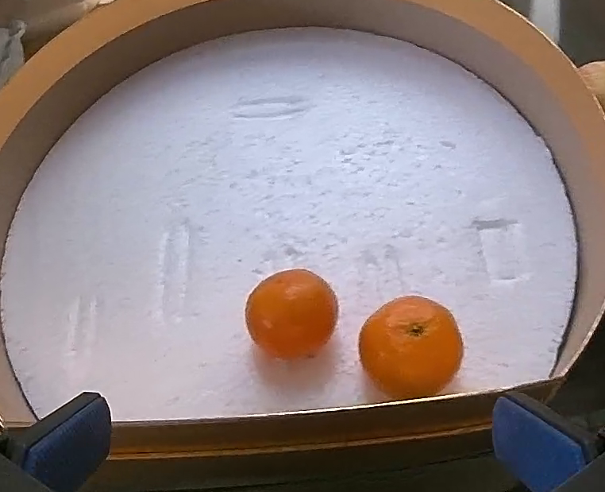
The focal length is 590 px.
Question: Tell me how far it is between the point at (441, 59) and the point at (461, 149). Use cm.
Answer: 9.0

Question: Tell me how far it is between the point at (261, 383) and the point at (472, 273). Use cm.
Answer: 13.2

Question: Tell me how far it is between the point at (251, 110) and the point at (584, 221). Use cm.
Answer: 23.6

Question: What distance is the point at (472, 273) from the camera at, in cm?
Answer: 32.5

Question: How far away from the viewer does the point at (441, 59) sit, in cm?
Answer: 42.1

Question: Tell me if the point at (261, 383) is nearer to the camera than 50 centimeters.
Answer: Yes.

